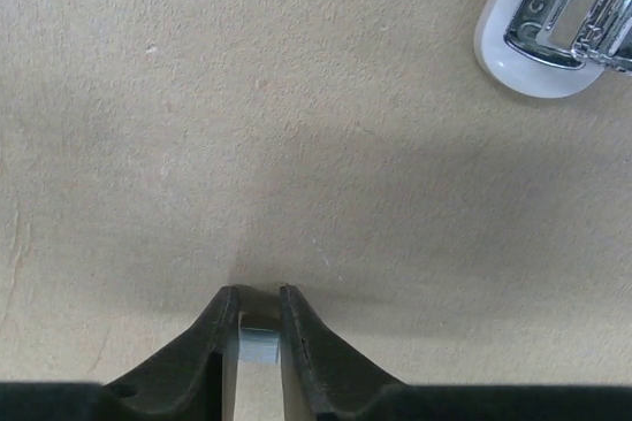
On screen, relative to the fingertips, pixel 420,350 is lower.
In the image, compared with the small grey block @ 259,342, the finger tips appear higher.
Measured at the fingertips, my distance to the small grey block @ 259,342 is 1.7 centimeters.
